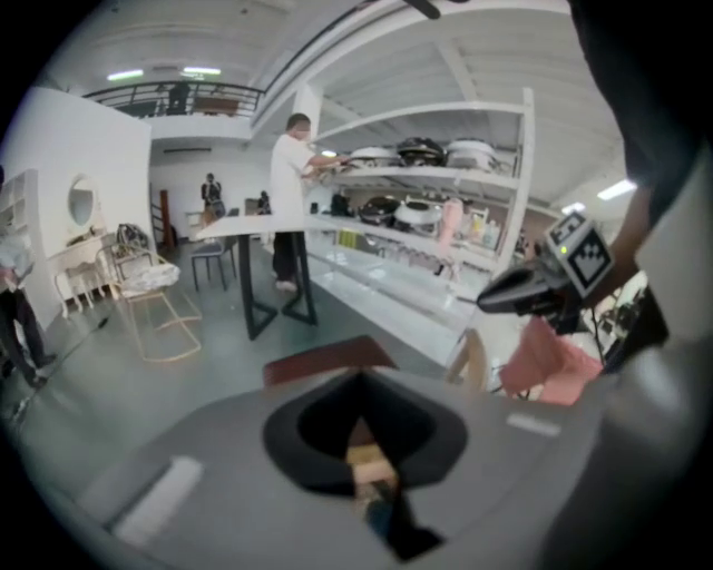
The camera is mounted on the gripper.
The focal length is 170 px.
Say the depth of point <280, 372>.
[A] 2.6 ft
[B] 1.4 ft
Answer: [B]
What is the distance between the camera and point <409, 183>?
[A] 7.4 ft
[B] 4.1 ft
Answer: [B]
Checking: how far is point <280, 372> from point <373, 141>?
[A] 9.2 ft
[B] 4.3 ft
[C] 6.3 ft
[D] 13.3 ft
Answer: [C]
Which one's further back, point <500, 184> or point <242, 268>?
[A] point <500, 184>
[B] point <242, 268>
Answer: [B]
What depth does the camera see point <500, 222> at?
[A] 9.0 ft
[B] 12.9 ft
Answer: [B]
closer to camera: point <373, 141> or point <357, 242>?
[A] point <373, 141>
[B] point <357, 242>
Answer: [A]
